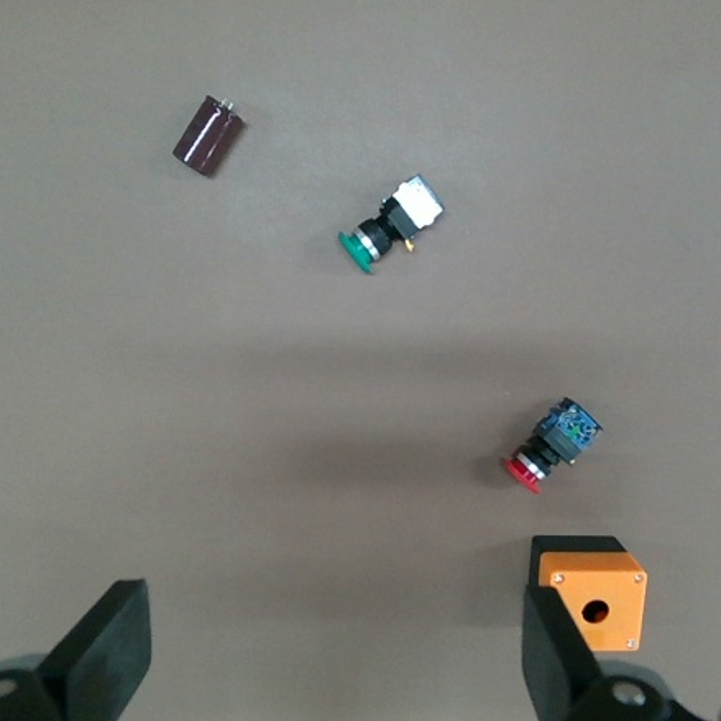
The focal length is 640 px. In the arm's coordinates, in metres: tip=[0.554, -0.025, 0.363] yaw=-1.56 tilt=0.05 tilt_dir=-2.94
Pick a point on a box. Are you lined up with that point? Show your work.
Box: pixel (595, 595)
Where the gripper would land: (361, 365)
Gap right in the image ≈ 0.182 m
Gap up in the image ≈ -0.178 m
Image right, in the arm's axes = (cos(yaw), sin(yaw)) = (cos(-1.56), sin(-1.56)) = (0.011, -1.000)
Image up, in the arm's axes = (-sin(yaw), cos(yaw)) = (1.000, 0.011)
Move = gap right × image right + gap up × image up = 0.182 × (0.011, -1.000) + (-0.178) × (1.000, 0.011) = (-0.176, -0.184) m
Target = tip + move = (0.554, -0.025) + (-0.176, -0.184) = (0.378, -0.209) m
Distance to move = √((-0.176)² + (-0.184)²) = 0.255 m
Lined up (within 0.02 m)? 0.255 ≥ 0.02, so no
